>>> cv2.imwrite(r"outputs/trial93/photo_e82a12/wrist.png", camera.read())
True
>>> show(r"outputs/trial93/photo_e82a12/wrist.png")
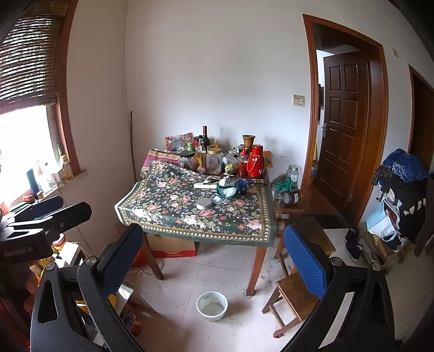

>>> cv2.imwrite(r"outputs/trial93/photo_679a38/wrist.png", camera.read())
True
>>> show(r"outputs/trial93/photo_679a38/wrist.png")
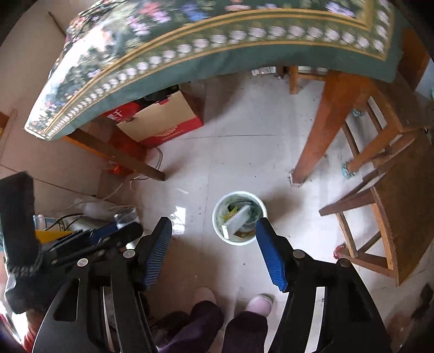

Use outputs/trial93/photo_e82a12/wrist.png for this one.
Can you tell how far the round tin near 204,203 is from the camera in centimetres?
roughly 76.4 centimeters
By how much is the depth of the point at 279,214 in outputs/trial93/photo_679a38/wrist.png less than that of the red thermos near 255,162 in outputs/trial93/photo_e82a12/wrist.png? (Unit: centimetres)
27.3 centimeters
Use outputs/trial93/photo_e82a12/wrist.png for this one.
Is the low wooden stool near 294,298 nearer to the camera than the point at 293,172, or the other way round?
the low wooden stool near 294,298
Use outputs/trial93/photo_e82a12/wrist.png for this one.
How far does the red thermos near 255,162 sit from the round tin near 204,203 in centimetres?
roughly 38.4 centimeters
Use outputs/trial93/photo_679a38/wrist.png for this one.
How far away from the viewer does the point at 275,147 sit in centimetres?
roughly 73.0 centimeters
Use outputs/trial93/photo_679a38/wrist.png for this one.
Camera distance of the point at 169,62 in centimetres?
roughly 13.3 centimeters
